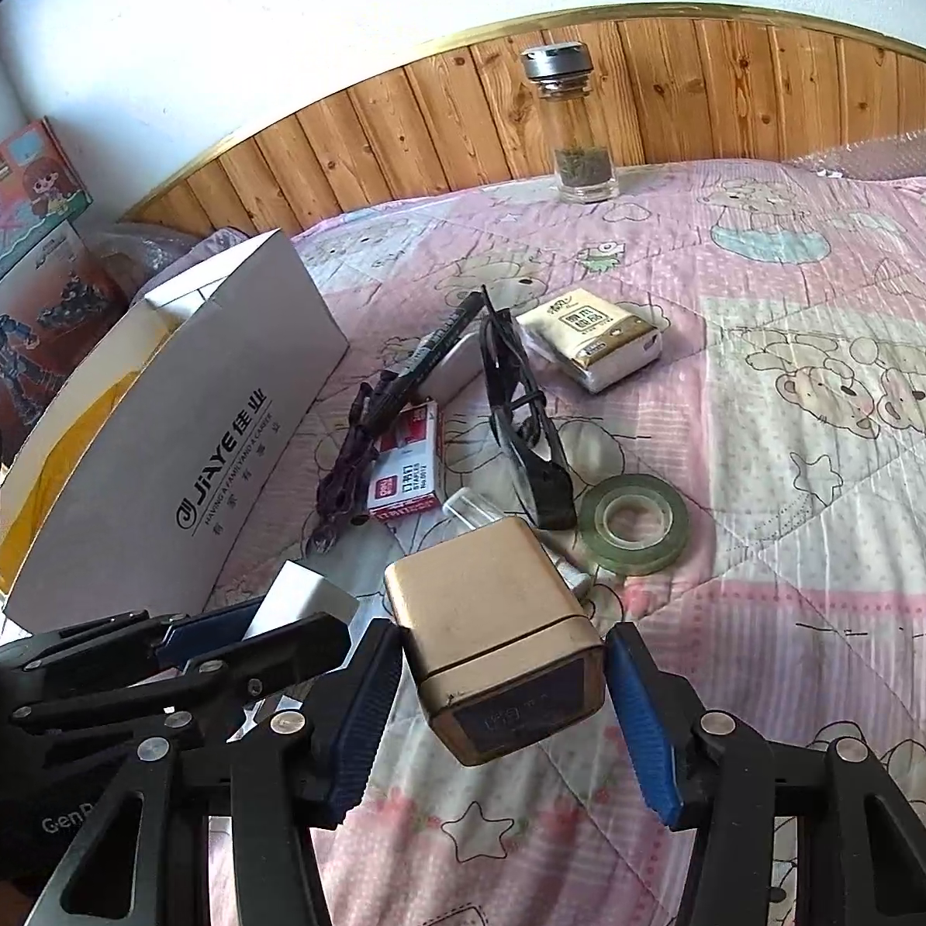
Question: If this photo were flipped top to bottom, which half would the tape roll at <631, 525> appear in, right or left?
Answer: Right

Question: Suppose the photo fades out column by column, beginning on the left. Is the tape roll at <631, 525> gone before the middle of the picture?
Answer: No

